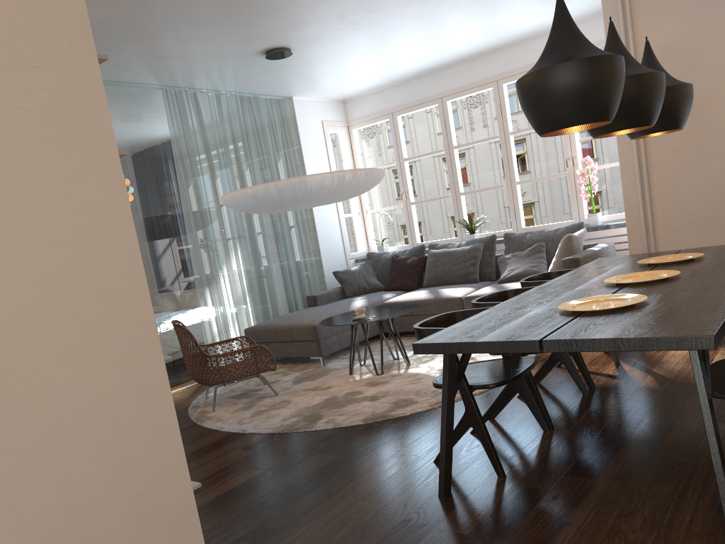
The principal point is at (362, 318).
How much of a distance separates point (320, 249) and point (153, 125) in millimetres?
2414

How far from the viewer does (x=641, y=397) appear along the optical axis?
346cm

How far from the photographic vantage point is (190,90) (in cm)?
607

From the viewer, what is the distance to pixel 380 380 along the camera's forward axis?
15.8 feet

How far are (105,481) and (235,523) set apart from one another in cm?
199

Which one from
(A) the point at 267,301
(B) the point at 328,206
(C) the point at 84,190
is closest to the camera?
(C) the point at 84,190

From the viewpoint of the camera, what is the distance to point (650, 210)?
516 centimetres

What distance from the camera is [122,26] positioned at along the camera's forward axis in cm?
426

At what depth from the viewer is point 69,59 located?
87cm

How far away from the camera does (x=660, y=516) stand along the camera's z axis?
221 centimetres

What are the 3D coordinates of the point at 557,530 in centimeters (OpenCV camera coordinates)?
(69, 75, 223)

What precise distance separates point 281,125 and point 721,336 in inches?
233

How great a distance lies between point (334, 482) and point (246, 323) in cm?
372

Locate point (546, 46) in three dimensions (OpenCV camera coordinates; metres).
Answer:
(0.72, -1.07, 2.45)

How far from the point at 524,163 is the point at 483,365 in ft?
203

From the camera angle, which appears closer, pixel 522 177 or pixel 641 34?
pixel 641 34

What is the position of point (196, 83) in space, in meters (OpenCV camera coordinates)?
(-1.58, -2.24, 5.95)

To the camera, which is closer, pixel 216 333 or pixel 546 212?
pixel 216 333

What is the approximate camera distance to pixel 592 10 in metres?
5.84

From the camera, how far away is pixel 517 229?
691cm

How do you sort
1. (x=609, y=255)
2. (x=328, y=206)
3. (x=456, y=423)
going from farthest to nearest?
1. (x=328, y=206)
2. (x=609, y=255)
3. (x=456, y=423)

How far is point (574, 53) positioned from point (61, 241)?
210 cm

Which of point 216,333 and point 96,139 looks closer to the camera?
point 96,139
